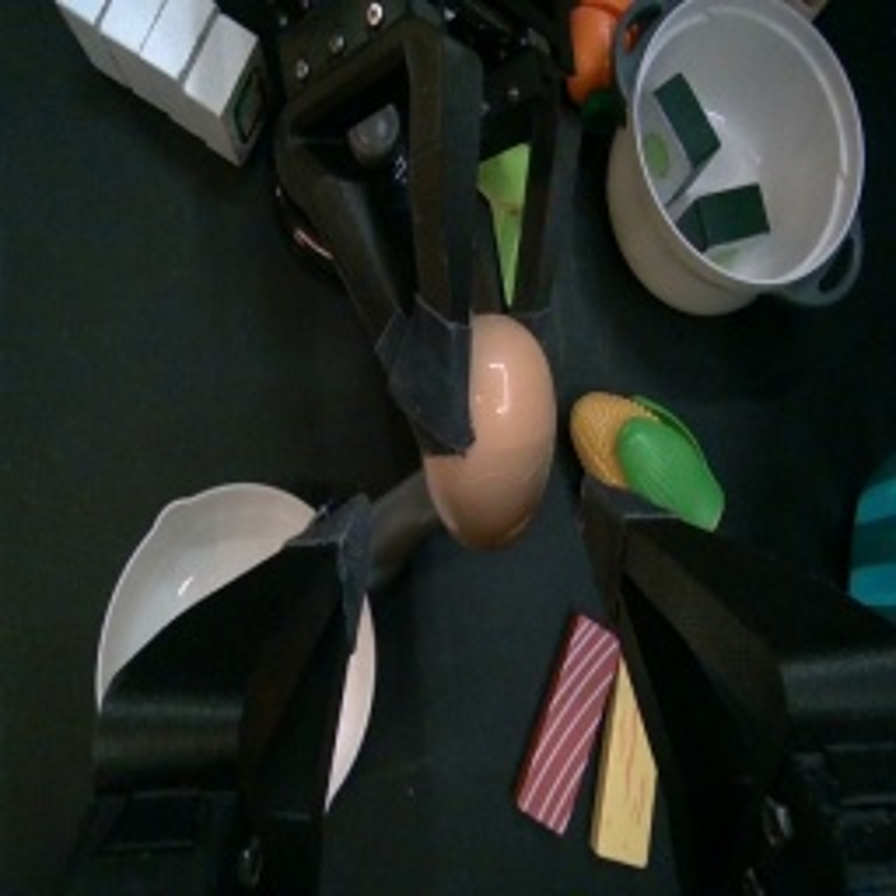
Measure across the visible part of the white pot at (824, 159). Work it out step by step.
Real size ≈ 13.2 cm
Opposite edges: (610, 157), (862, 157)
Size in the image = 862 − 610 = 252 px
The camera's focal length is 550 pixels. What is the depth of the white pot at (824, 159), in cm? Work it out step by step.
Depth = focal length × real size ÷ size in the image = 550 × 13.2 ÷ 252 = 28.8 cm
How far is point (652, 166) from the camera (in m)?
0.310
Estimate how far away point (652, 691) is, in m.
0.111
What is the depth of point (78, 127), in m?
0.298
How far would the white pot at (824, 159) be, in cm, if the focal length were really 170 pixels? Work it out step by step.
Depth = focal length × real size ÷ size in the image = 170 × 13.2 ÷ 252 = 8.9 cm
